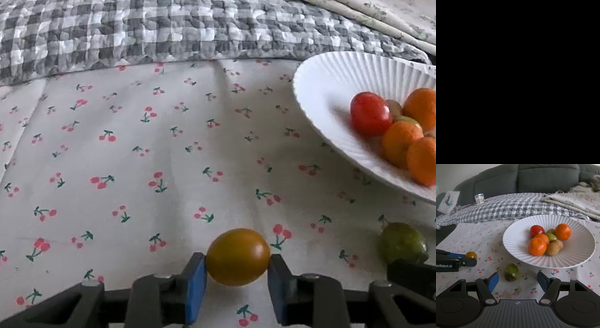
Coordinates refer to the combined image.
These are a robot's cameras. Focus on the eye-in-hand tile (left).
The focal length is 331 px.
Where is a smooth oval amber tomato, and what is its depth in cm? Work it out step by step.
Pixel: (237, 256)
Edge pixels: (238, 228), (238, 286)
Span in pixels = 286 − 228 = 58 px
True span ≈ 2.7 cm
Distance from the camera = focal length × true span ÷ span in pixels = 331 × 2.7 ÷ 58 = 15.4 cm
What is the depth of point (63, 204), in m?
0.20
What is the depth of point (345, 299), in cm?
8.5
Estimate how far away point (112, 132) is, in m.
0.25
